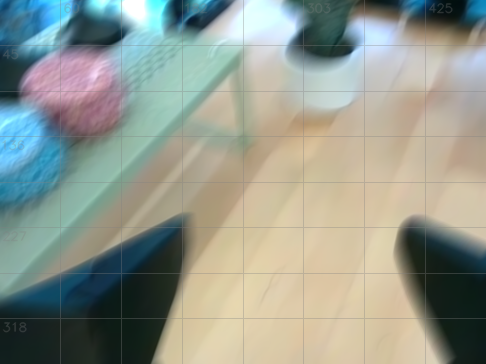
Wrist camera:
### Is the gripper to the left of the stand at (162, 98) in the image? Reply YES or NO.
NO.

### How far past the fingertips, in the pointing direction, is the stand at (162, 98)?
188 mm.

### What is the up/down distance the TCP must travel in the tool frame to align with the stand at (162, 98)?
Up by 17 mm.

